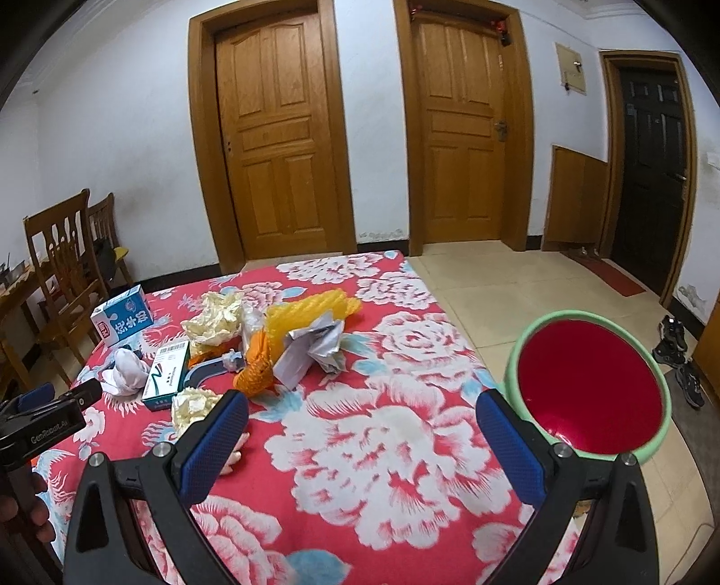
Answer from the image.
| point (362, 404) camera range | 0.7 ft |
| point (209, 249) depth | 5.7 ft |
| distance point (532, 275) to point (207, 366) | 6.1 ft |
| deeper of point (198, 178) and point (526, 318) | point (198, 178) |
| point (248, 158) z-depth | 5.4 ft |
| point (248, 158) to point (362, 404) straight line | 6.6 ft |
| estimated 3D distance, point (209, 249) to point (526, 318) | 6.7 ft |
